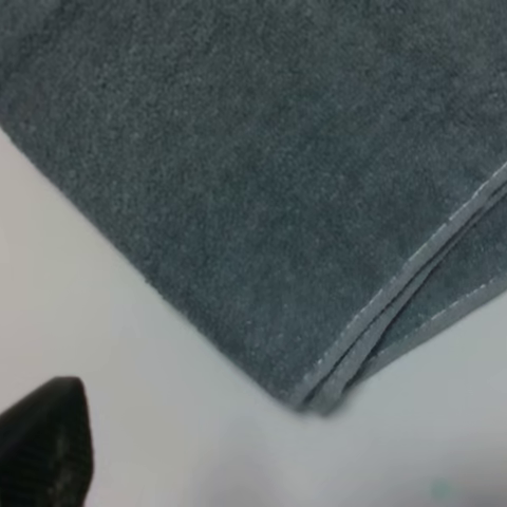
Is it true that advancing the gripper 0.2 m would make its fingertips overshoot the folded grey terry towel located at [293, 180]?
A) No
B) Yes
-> B
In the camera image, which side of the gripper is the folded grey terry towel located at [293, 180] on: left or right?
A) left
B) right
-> A
